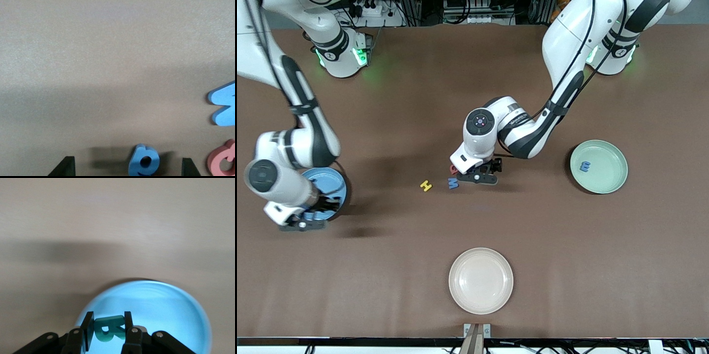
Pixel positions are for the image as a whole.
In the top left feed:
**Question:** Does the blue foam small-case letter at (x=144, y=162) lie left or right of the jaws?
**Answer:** Right.

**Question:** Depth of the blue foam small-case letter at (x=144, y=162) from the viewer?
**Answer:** 16.3 centimeters.

